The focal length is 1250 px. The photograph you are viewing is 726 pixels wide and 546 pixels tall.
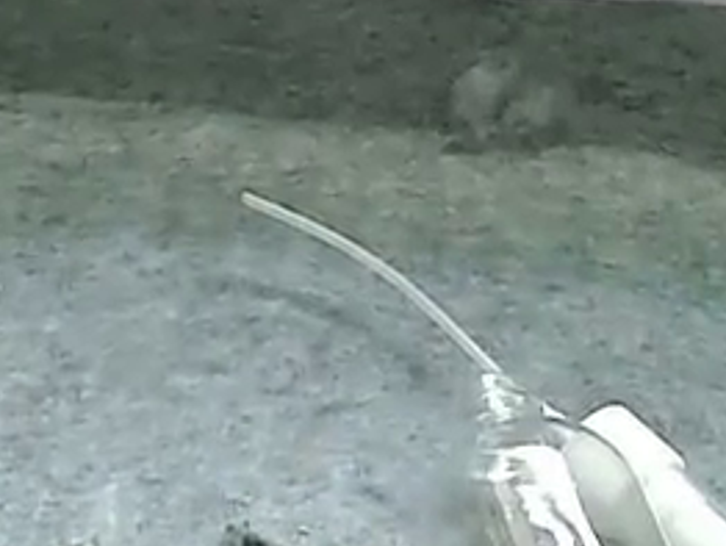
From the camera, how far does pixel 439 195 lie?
14.00 inches

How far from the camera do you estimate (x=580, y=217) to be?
1.149 ft

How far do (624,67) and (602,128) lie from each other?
3.8cm

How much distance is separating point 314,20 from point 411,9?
1.31 inches

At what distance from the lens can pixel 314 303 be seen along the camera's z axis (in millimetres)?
316

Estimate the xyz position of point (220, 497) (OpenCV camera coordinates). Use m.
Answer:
(-0.030, 0.048, 0.264)

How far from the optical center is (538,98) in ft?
1.22

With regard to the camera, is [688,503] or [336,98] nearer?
[688,503]

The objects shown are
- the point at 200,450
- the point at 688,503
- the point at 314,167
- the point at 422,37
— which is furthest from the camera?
the point at 422,37

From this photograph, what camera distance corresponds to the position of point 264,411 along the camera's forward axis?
28.5 centimetres

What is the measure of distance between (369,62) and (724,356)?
0.520ft

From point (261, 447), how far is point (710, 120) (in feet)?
0.62

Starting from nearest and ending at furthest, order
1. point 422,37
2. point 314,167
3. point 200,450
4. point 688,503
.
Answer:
point 688,503
point 200,450
point 314,167
point 422,37

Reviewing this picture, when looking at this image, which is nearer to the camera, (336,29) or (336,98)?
(336,98)

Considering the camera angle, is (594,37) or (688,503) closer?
(688,503)

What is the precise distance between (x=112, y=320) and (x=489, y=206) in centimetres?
11.0

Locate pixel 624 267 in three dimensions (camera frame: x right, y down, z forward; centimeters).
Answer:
(6.6, -0.1, 33.5)

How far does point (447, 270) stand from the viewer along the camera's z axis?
1.083 feet

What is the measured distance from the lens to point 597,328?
315mm

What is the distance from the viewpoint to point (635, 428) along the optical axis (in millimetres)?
259

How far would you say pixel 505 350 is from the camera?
306mm

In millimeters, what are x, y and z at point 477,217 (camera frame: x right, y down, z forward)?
(30, -15, 348)

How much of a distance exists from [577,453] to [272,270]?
0.10 metres
